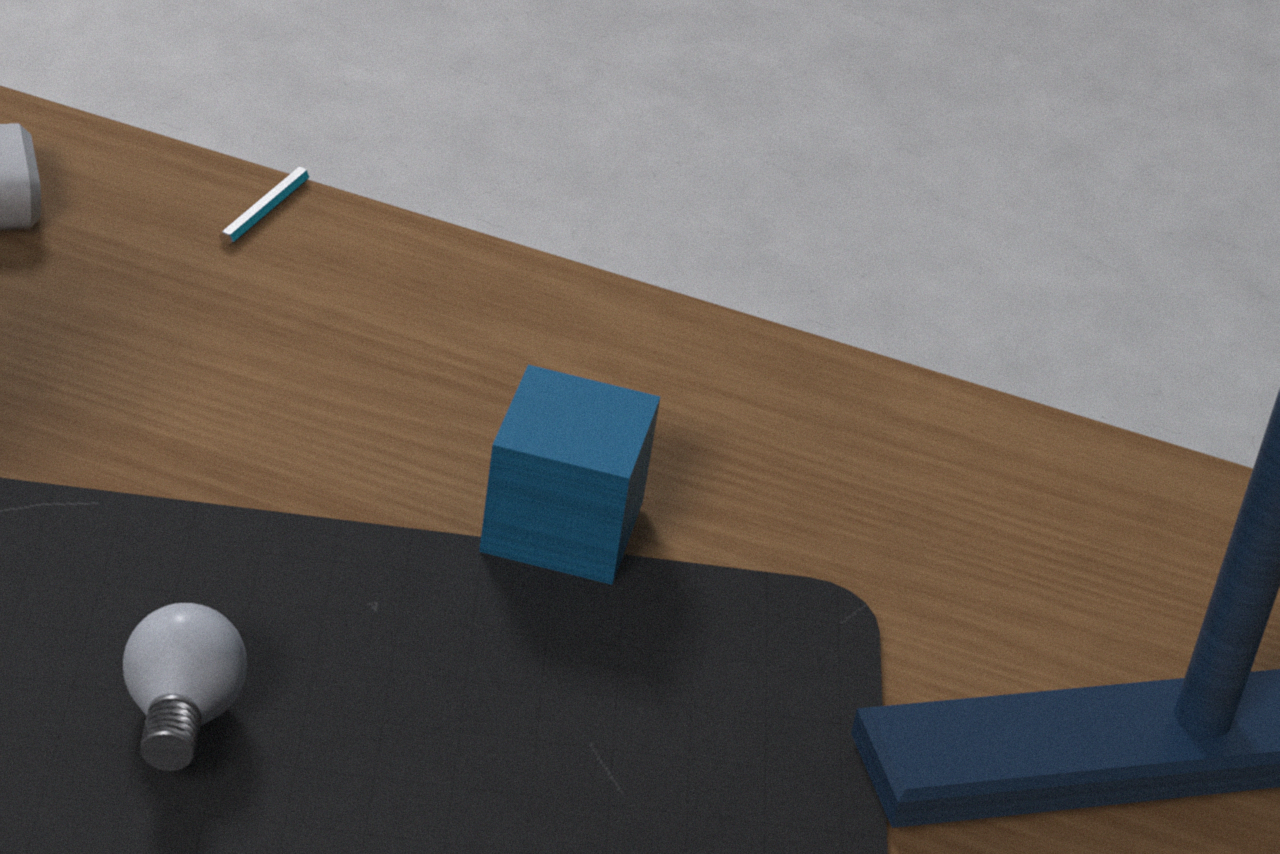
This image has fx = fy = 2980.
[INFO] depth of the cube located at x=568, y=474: 70.1 centimeters
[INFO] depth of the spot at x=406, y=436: 75.5 centimeters
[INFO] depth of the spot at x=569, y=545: 71.3 centimeters
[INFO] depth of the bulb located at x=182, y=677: 64.3 centimeters
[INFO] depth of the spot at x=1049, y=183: 207.6 centimeters
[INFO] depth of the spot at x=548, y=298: 80.9 centimeters
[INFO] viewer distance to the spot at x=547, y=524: 71.1 centimeters
